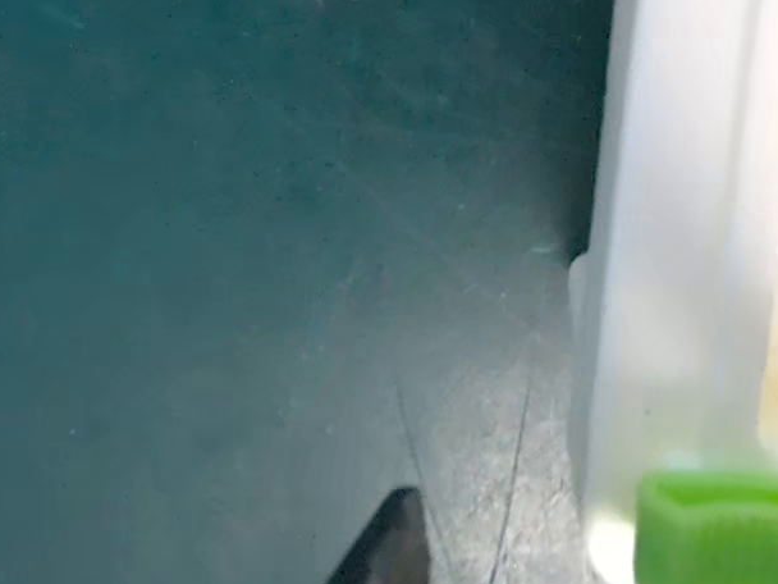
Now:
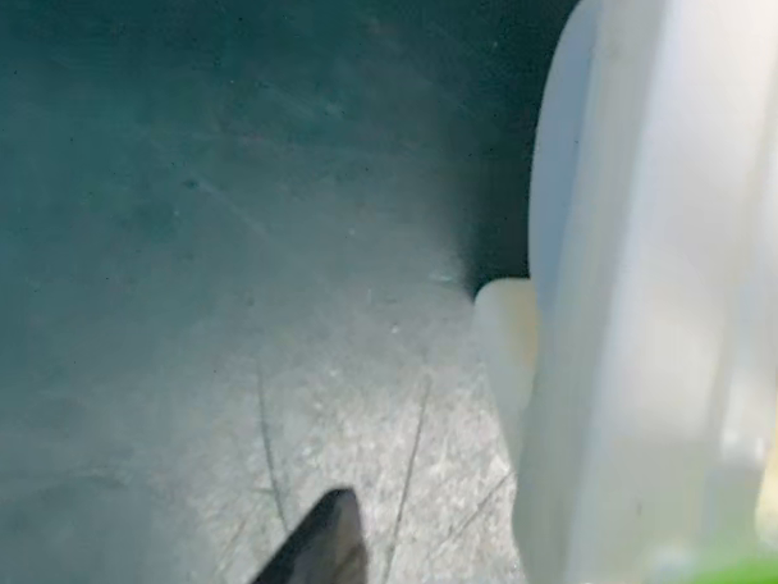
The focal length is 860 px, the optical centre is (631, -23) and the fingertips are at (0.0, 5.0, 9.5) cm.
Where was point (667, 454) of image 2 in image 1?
[668, 365]
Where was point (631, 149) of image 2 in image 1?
[622, 100]
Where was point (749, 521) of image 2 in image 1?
[750, 431]
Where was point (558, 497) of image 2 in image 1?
[593, 408]
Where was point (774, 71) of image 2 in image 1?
[745, 22]
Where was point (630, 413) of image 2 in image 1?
[630, 327]
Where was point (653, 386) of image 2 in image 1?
[648, 304]
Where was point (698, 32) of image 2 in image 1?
out of view
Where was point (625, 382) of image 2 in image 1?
[623, 301]
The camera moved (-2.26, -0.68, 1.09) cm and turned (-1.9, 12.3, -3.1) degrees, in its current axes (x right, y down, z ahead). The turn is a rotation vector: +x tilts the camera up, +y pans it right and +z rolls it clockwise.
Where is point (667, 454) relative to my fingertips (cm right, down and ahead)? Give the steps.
Same point in image 1: (668, 365)
Lens distortion: small
With the camera's turn undone = (668, 365) rotated by (1.9, -12.3, 3.1) degrees = (462, 334)
Shift in x = 462 − 667 = -205 px
Pixels from centre = 462 − 631 = -169 px
Depth = (focal length × move right − pixels from centre × move ahead) / shift = (860 × (-2.26) − (-169) × 1.09) / (-205) = (-1943.6 − (-184.21)) / (-205) = -1759.39 / (-205) = 8.6 cm
Right of the camera ≈ 0.4 cm
Down from the camera ≈ 4.4 cm
Offset = (right, down, depth) − fingertips = (0.4, 4.4, 8.6) − (0.0, 5.0, 9.5) = (0.4, -0.6, -0.9) cm
Between the fingers? yes
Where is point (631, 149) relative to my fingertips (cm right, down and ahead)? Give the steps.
Same point in image 1: (622, 100)
Lens distortion: small
With the camera's turn undone = (622, 100) rotated by (1.9, -12.3, 3.1) degrees = (428, 68)
Shift in x = 428 − 631 = -203 px
Pixels from centre = 428 − 631 = -203 px
Depth = (focal length × move right − pixels from centre × move ahead) / shift = (860 × (-2.26) − (-203) × 1.09) / (-203) = (-1943.6 − (-221.27)) / (-203) = -1722.33 / (-203) = 8.5 cm
Right of the camera = (x − centre x) × depth / focal length = (631 − 631) × 8.5 / 860 = 0.0 cm
Down from the camera = (y − centre y) × depth / focal length = (149 − (-23)) × 8.5 / 860 = 1.7 cm
Offset = (right, down, depth) − fingertips = (0.0, 1.7, 8.5) − (0.0, 5.0, 9.5) = (0.0, -3.3, -1.0) cm
Between the fingers? no
